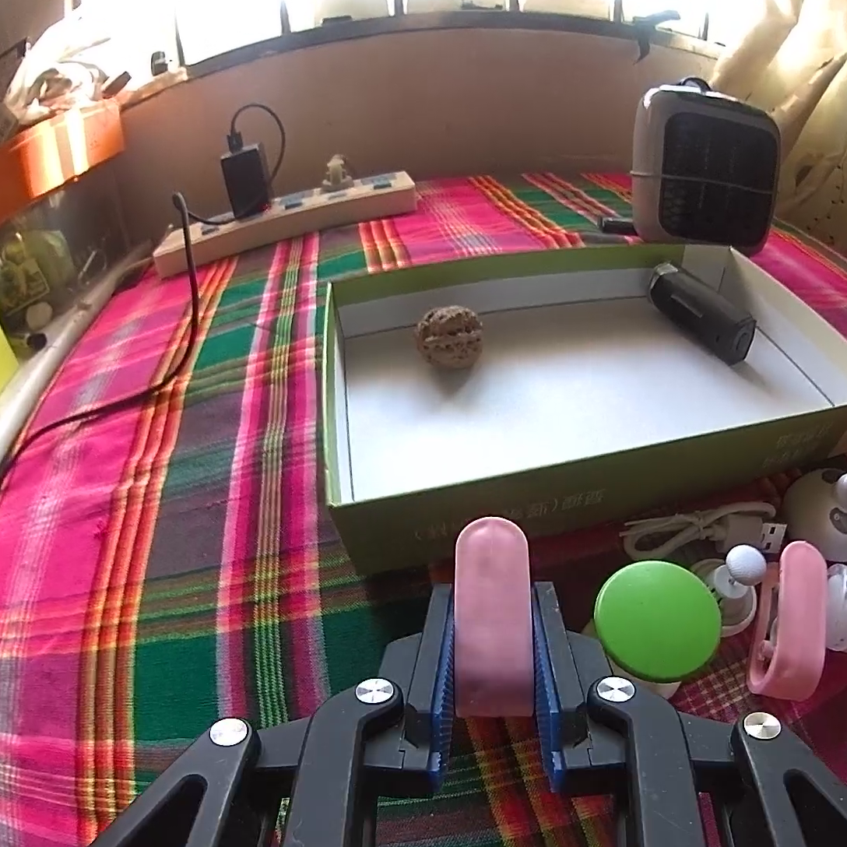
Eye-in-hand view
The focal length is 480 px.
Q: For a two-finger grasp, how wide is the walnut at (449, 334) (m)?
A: 0.030 meters or so.
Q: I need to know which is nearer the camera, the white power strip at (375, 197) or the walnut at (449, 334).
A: Looks like the walnut.
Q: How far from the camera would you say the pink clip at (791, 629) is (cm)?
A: Around 11.0 centimeters.
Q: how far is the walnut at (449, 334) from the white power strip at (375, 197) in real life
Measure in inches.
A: About 10.2 inches, straight-line.
